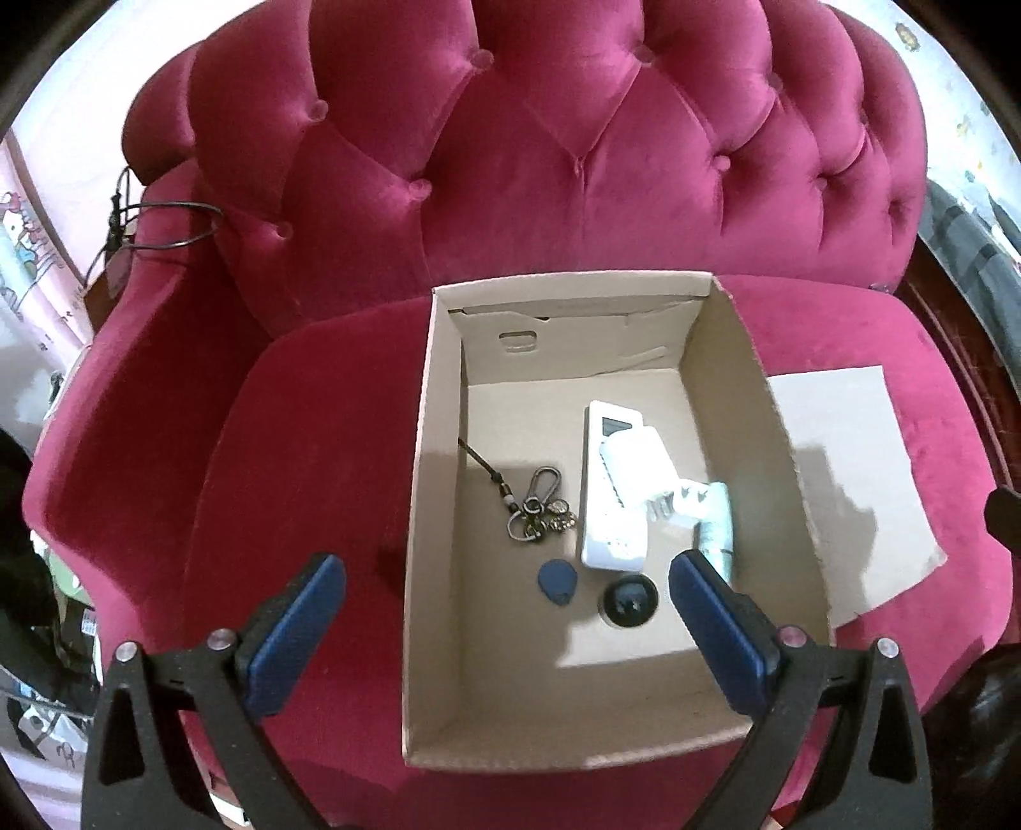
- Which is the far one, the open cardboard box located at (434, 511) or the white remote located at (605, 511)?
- The white remote is the more distant one.
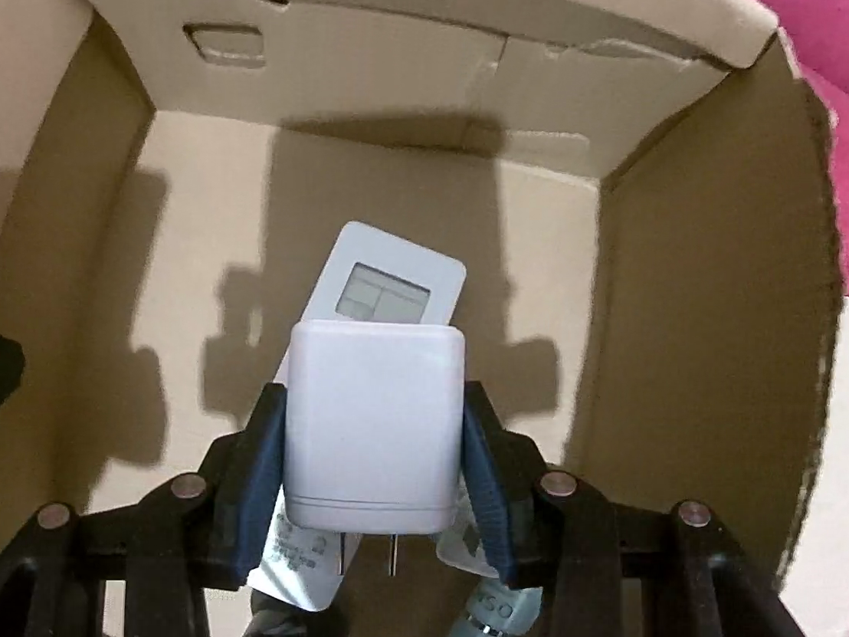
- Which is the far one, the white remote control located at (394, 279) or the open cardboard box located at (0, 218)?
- The white remote control is the more distant one.
